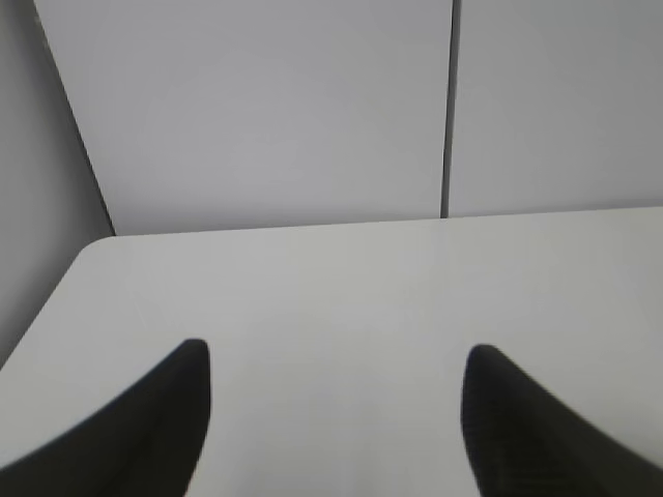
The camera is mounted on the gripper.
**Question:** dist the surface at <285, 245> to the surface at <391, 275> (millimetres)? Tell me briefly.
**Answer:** The distance of the surface at <285, 245> from the surface at <391, 275> is about 123 millimetres.

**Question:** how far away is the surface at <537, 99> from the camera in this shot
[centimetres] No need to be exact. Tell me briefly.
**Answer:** From where the picture was taken, the surface at <537, 99> is about 50 centimetres away.

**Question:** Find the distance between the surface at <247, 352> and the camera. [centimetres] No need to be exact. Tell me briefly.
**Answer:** The depth of the surface at <247, 352> is 42 centimetres.

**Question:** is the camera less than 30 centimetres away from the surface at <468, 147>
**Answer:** No.

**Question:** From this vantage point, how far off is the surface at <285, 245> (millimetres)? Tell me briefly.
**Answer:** Looking through the camera, the surface at <285, 245> is about 544 millimetres away.

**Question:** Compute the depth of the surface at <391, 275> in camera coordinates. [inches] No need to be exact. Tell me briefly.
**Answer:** The surface at <391, 275> is at a depth of 19 inches.

